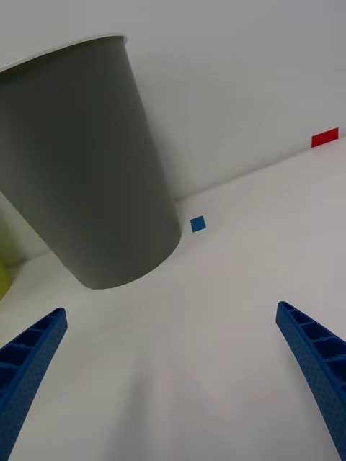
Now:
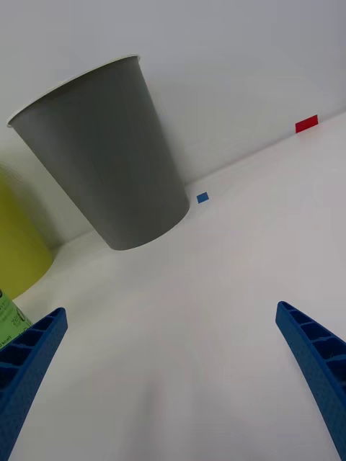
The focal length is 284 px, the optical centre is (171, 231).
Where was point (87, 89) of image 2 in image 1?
[46, 77]
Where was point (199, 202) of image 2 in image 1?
[193, 230]
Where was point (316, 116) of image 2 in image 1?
[336, 129]
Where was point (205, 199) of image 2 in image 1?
[201, 228]
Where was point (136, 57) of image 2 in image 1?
[122, 38]
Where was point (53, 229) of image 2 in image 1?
[14, 242]
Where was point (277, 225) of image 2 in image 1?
[306, 292]
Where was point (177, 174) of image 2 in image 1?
[169, 194]
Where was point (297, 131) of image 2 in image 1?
[313, 145]
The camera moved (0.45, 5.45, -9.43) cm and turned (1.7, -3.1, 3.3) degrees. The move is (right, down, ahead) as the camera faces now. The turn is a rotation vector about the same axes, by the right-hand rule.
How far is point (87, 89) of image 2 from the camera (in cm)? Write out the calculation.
Match in image 1: (46, 77)
Lens distortion: small
Corrected for the turn = (46, 77) rotated by (-1.7, 3.1, -3.3) degrees = (58, 98)
Parallax in x = 58 - 87 = -29 px
Pixels from centre = 58 - 171 = -113 px
Depth = (focal length · move right - pixels from centre · move ahead) / parallax = (284 · 0.45 - (-113) · (-9.43)) / (-29) = (127.8 - 1065.59) / (-29) = -937.79 / (-29) = 32.3 cm
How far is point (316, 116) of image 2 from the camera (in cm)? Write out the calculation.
Match in image 1: (336, 129)
Lens distortion: small
Corrected for the turn = (336, 129) rotated by (-1.7, 3.1, -3.3) degrees = (349, 125)
Parallax in x = 349 - 316 = 33 px
Pixels from centre = 349 - 171 = 178 px
Depth = (focal length · move right - pixels from centre · move ahead) / parallax = (284 · 0.45 - 178 · (-9.43)) / 33 = (127.8 - (-1678.54)) / 33 = 1806.34 / 33 = 54.7 cm
